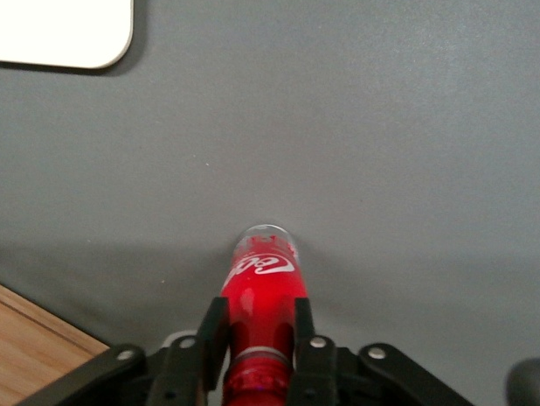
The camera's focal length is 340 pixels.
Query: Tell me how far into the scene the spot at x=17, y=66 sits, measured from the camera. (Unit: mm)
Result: Maybe 278 mm.
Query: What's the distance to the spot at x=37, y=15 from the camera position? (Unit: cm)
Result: That's 27.0 cm.
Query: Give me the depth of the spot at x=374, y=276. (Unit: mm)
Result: That's 295 mm.
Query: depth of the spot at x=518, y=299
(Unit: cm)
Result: 29.5 cm.
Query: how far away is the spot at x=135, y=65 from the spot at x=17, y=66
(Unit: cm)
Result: It comes to 9.8 cm.
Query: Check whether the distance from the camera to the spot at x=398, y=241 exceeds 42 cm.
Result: Nope.
